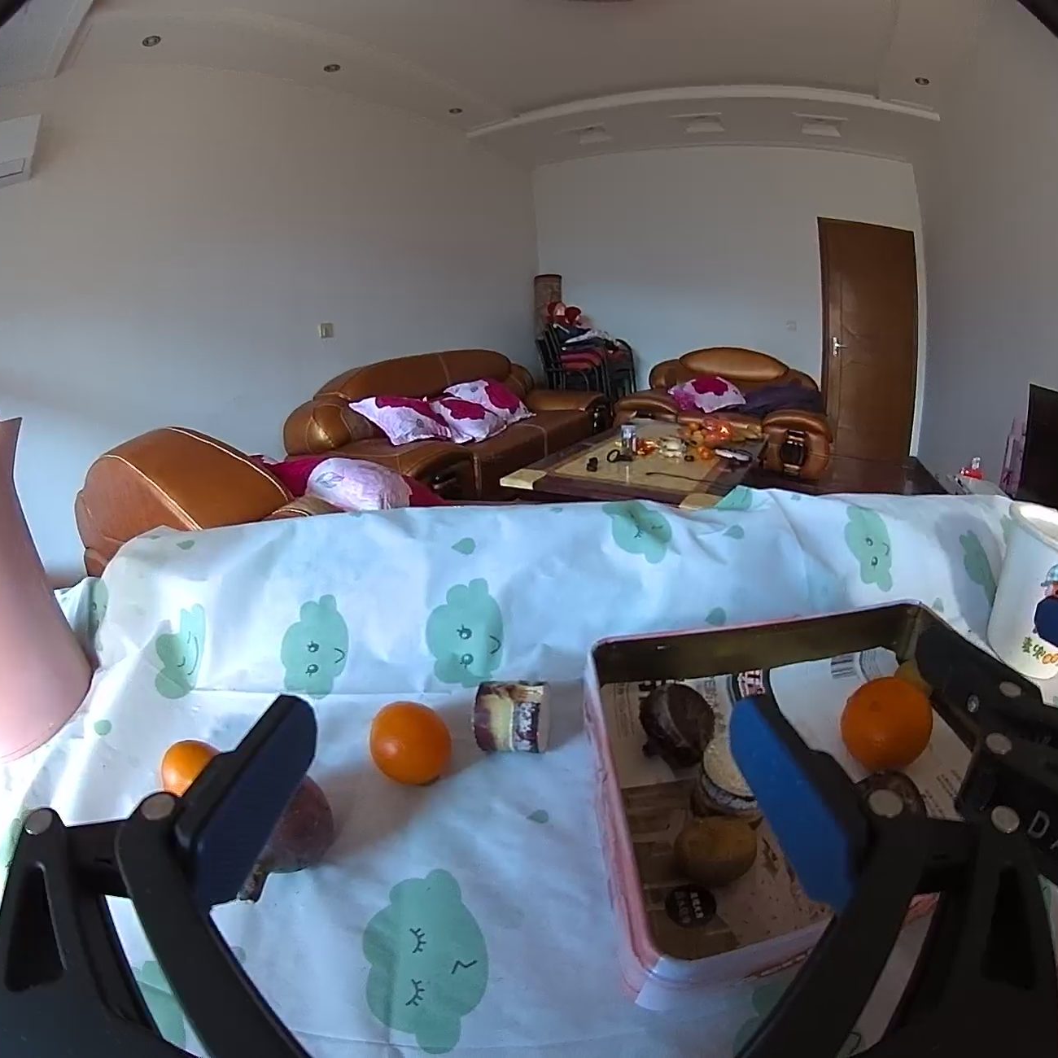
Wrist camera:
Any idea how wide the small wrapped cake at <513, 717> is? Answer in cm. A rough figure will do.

3cm.

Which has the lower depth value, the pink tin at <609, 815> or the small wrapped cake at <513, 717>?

The pink tin.

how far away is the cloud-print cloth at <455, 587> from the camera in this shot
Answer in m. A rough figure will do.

0.29m.

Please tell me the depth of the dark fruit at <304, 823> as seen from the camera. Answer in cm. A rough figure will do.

15cm.

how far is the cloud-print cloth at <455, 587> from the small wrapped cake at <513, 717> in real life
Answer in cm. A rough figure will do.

10cm.

